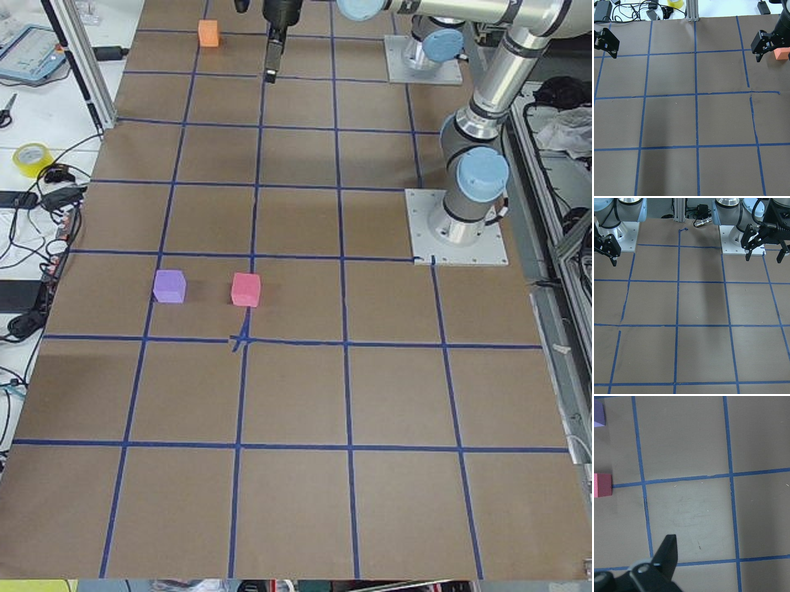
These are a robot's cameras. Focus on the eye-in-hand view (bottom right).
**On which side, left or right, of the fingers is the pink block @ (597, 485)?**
Left.

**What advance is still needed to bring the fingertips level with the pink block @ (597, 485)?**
312 millimetres.

